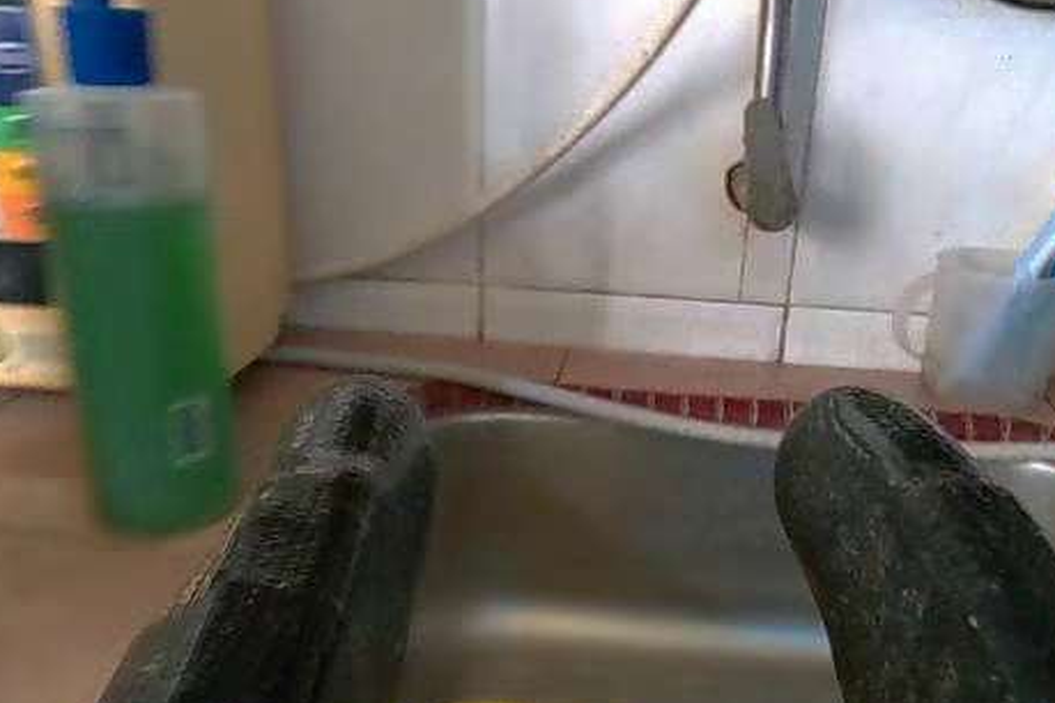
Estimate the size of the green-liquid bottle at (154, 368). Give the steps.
Actual span: about 16.6 cm
Edge pixels: (110, 88), (180, 528)
Span in the image = sqrt((180 - 110)^2 + (528 - 88)^2) = 446 px
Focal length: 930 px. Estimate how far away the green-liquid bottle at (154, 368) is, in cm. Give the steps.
Depth = focal length * actual span / span in the image = 930 * 16.6 / 446 = 34.6 cm
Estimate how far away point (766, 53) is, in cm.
48.4
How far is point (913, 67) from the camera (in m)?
0.504
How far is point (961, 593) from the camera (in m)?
0.068
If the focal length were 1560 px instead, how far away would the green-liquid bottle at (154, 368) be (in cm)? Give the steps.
Depth = focal length * actual span / span in the image = 1560 * 16.6 / 446 = 58.1 cm
